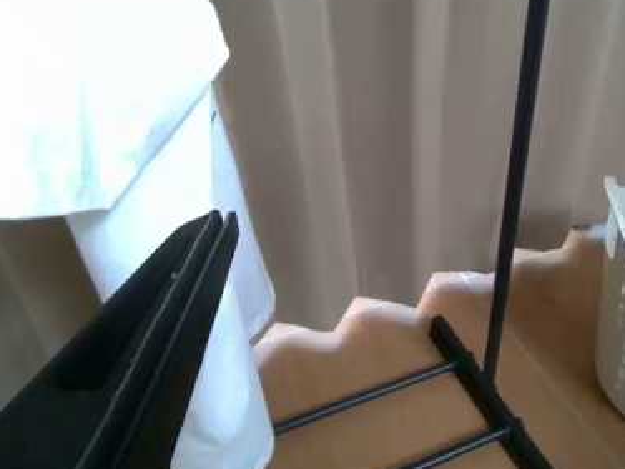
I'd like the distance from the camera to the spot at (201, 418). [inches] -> 18.9 in
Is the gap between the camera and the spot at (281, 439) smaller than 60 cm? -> nope
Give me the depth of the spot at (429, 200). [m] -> 1.061 m
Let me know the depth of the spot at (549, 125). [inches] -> 40.7 in
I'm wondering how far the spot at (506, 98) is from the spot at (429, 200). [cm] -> 23.9 cm
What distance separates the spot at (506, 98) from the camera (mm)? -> 947 mm
